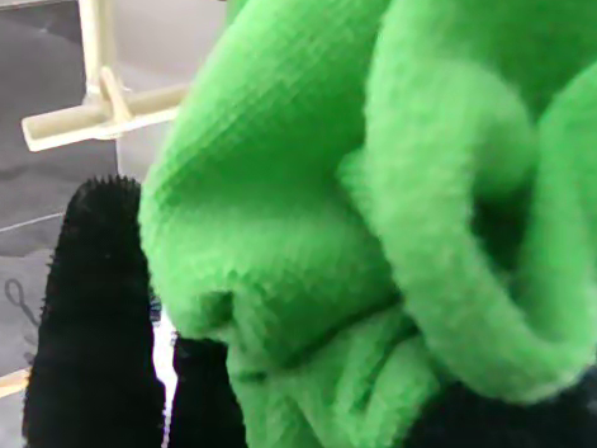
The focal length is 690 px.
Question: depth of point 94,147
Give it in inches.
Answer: Roughly 23.0 in.

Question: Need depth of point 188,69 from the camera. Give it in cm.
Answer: 62.2 cm or so.

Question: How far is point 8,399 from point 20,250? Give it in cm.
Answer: Around 13.9 cm, point to point.

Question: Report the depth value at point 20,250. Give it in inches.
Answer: Estimated at 22.6 in.

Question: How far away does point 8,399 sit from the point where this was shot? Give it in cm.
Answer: Somewhere near 59.7 cm.

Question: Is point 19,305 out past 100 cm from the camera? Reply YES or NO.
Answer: NO

